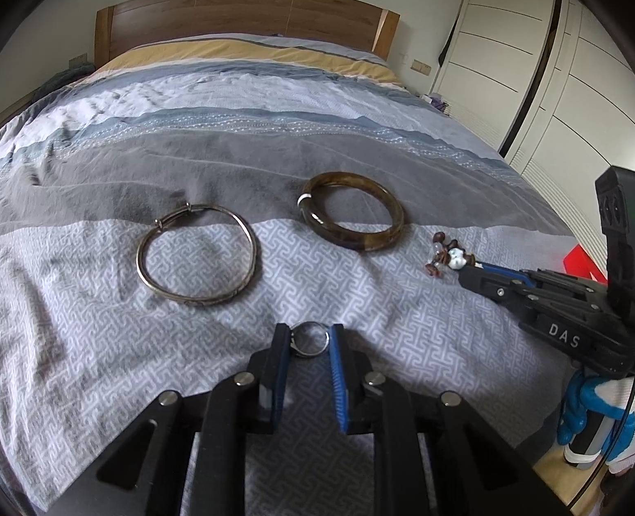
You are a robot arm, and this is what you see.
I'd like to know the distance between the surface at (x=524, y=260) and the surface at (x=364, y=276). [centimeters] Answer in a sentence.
A string stretched from the surface at (x=524, y=260) to the surface at (x=364, y=276) would measure 18.9 centimetres.
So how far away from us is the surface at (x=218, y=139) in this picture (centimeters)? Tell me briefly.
The scene depth at the surface at (x=218, y=139) is 21.0 centimetres.
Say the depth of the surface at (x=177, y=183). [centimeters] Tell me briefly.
The depth of the surface at (x=177, y=183) is 15.3 centimetres.
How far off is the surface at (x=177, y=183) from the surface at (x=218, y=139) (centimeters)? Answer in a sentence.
The surface at (x=218, y=139) and the surface at (x=177, y=183) are 8.4 centimetres apart.
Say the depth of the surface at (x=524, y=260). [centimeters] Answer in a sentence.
The z-distance from the camera to the surface at (x=524, y=260) is 19.0 centimetres.
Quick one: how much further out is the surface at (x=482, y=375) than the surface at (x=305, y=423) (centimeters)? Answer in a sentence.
The additional distance from the camera to the surface at (x=482, y=375), beyond the surface at (x=305, y=423), is 2.5 centimetres.
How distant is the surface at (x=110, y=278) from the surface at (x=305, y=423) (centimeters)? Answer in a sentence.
The real-world distance between the surface at (x=305, y=423) and the surface at (x=110, y=278) is approximately 11.8 centimetres.
